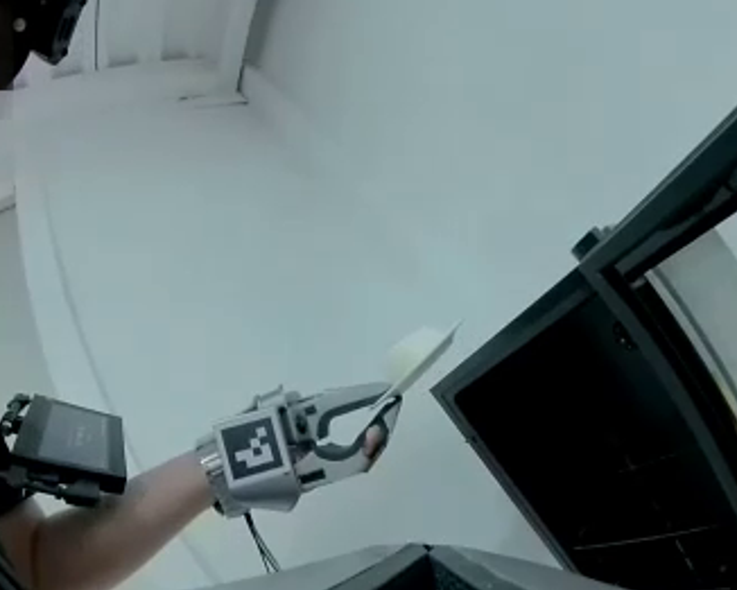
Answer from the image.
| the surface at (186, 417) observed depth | 688 mm. |
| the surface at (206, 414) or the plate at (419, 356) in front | The plate at (419, 356). |
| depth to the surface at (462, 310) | 1024 mm. |
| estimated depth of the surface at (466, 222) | 965 mm. |
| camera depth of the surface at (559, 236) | 772 mm. |
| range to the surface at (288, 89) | 1426 mm. |
